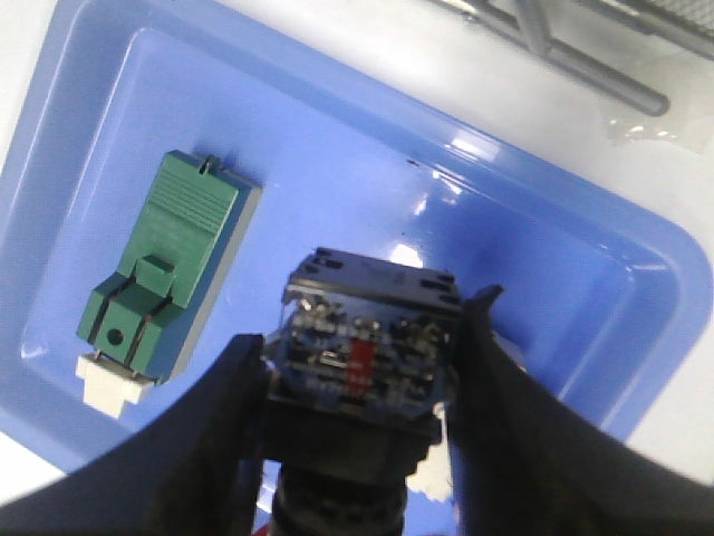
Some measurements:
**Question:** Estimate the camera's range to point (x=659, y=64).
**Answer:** 0.247m.

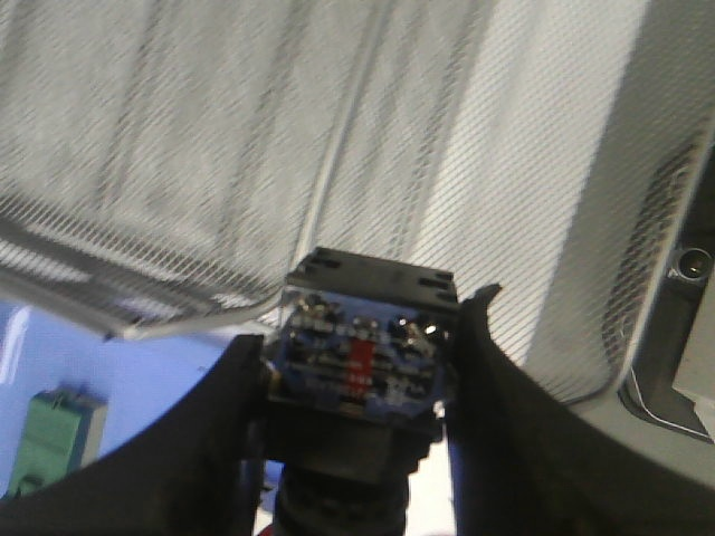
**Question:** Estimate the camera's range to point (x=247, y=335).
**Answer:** 0.119m.

